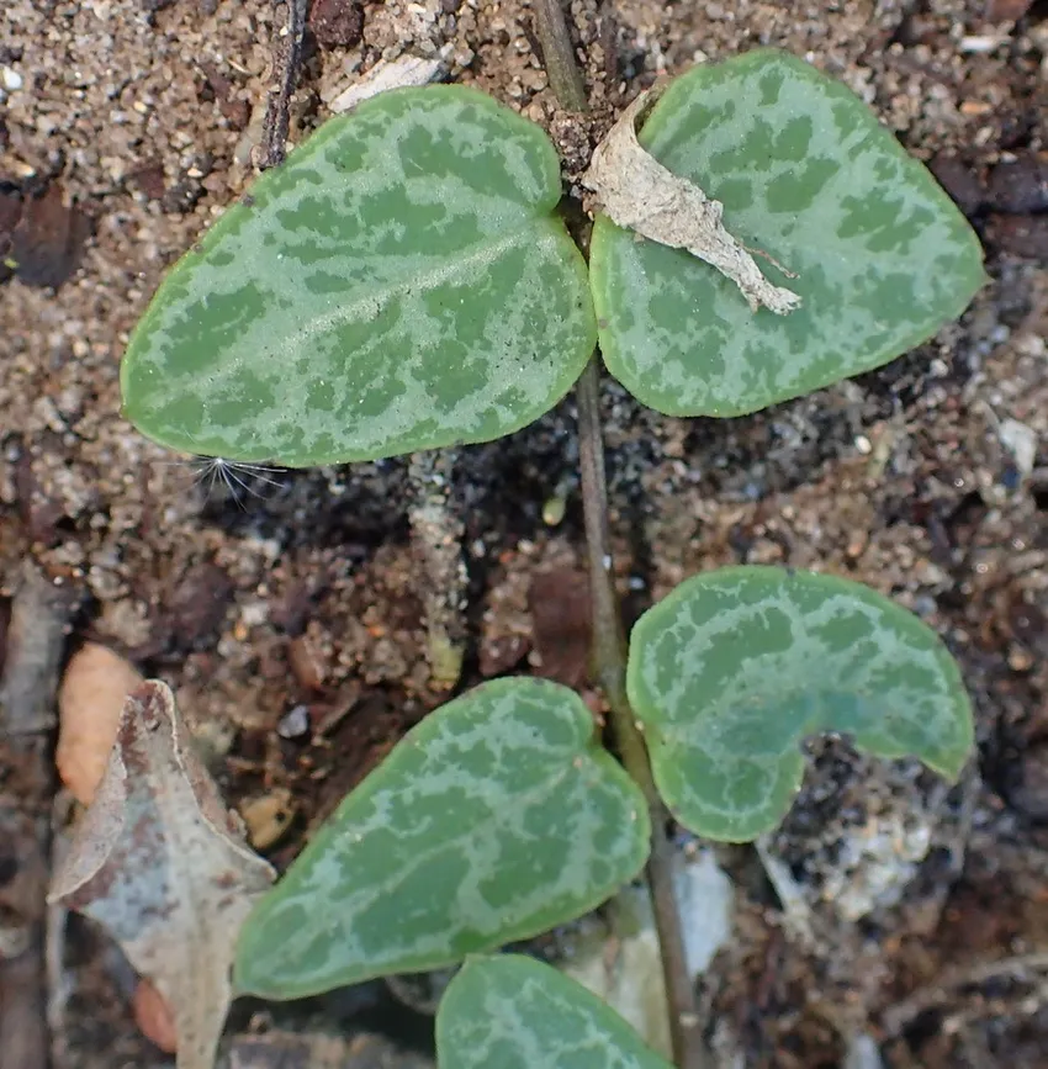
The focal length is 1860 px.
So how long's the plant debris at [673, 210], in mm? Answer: Lengthwise, the plant debris at [673, 210] comes in at around 10 millimetres.
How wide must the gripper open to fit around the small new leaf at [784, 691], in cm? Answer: The breadth of the small new leaf at [784, 691] is about 1.1 centimetres.
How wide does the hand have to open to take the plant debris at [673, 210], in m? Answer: The plant debris at [673, 210] has a width of 0.003 metres.
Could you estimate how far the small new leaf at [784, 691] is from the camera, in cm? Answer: Measured from the camera, the small new leaf at [784, 691] is 7.8 centimetres away.
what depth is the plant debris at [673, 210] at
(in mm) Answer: The plant debris at [673, 210] is at a depth of 74 millimetres.
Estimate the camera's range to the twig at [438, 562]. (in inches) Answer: From the lens, the twig at [438, 562] is about 3.2 inches away.
